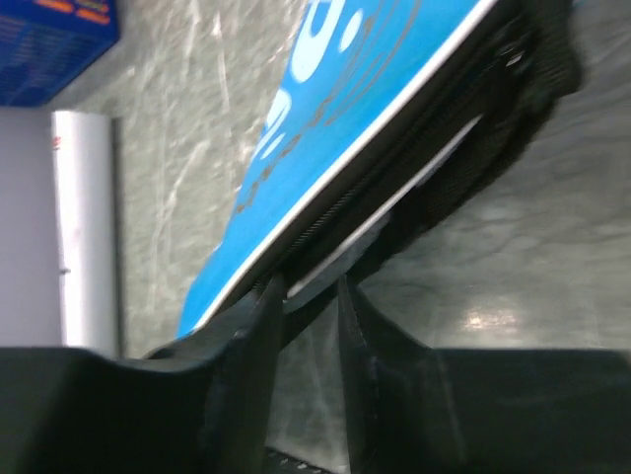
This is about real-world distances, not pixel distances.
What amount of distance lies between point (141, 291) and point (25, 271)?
338 mm

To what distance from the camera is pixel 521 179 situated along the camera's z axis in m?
0.222

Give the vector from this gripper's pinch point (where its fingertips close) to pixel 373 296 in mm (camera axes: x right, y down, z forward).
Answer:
(43, 28, 142)

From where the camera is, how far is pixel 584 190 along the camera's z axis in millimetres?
204

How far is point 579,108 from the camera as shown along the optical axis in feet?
0.664

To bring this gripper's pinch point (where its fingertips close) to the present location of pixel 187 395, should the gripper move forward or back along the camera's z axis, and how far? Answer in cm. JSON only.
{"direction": "back", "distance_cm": 10.0}

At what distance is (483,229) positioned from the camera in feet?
0.778

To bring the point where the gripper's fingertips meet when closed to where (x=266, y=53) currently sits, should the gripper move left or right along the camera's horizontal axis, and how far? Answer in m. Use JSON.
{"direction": "left", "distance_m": 0.045}

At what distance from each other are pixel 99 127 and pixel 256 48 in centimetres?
28.3

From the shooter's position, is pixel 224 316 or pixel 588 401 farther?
pixel 224 316

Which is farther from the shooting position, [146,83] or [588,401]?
[146,83]

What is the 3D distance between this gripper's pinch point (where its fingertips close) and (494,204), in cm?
14.2

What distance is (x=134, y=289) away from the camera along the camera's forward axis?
1.734 ft

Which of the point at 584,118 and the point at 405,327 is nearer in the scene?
the point at 584,118

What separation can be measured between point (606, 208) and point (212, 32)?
370 millimetres

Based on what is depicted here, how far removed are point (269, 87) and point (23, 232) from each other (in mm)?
615

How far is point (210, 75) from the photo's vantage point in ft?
1.286

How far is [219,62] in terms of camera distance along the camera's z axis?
0.382 metres

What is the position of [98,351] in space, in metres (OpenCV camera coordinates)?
(-0.316, 0.163, 0.539)

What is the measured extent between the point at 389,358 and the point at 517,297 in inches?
7.39

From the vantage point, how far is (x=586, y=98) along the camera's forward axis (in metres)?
0.200

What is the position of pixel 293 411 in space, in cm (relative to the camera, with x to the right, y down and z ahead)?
(-2.7, 16.1, 35.4)

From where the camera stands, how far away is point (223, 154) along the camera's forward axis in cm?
38.8

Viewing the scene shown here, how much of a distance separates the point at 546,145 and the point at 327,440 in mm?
281

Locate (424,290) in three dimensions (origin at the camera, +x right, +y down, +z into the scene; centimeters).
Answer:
(6.9, 3.8, 26.5)

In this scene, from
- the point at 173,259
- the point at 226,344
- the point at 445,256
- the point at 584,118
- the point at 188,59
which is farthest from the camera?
the point at 173,259

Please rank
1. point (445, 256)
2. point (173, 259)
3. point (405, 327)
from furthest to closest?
point (173, 259) > point (405, 327) > point (445, 256)
